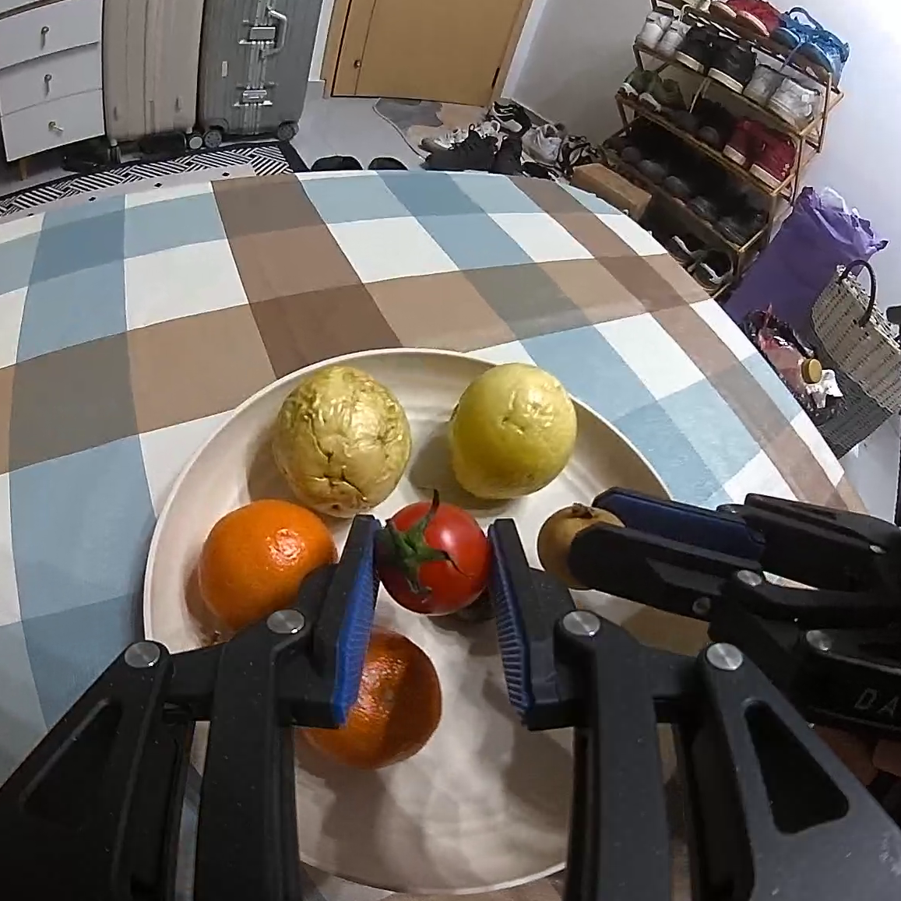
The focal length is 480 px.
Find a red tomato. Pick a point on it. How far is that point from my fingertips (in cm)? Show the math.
Where the fingertips would meet: at (433, 531), depth ≈ 13.1 cm
Red tomato: at (431, 550), depth ≈ 11.3 cm
Forward = object depth - fingertip depth = 11.3 - 13.1 = -1.8 cm
Right of the fingertips ≈ 0.0 cm
Down from the fingertips ≈ 0.0 cm
Total distance = √(forward² + right² + down²) = √((-1.8)² + 0.0² + 0.0²) = 1.8 cm
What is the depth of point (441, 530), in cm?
11.5
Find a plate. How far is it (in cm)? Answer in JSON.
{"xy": [474, 813], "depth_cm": 11.1}
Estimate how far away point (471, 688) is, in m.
0.14
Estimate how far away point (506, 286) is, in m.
0.29
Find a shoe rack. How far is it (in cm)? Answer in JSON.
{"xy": [781, 202], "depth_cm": 108.1}
